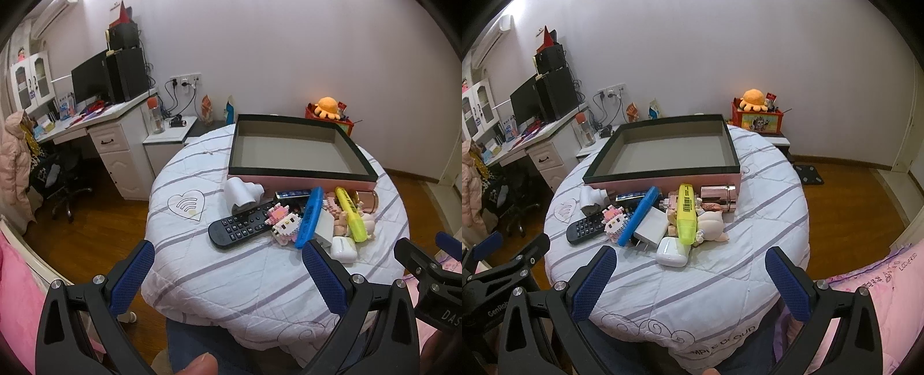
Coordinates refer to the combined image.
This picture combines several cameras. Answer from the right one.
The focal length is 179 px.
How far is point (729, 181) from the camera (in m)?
0.284
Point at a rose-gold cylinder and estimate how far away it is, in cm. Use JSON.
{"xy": [719, 195], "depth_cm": 25.9}
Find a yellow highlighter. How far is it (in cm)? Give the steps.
Location: (685, 213)
Edges: (675, 215), (696, 214)
Size in pixels = √((696 - 675)² + (215 - 214)²) = 21 px
Real size ≈ 2.8 cm
Distance = focal length × real size / size in pixels = 179 × 2.8 / 21 = 23.9 cm
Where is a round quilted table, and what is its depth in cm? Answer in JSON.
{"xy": [707, 277], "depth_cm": 20.6}
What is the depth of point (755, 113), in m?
0.980
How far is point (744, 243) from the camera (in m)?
0.234
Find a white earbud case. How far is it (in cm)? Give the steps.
Location: (671, 252)
Edges: (656, 248), (689, 256)
Size in pixels = √((689 - 656)² + (256 - 248)²) = 34 px
Real size ≈ 4.3 cm
Distance = focal length × real size / size in pixels = 179 × 4.3 / 34 = 22.6 cm
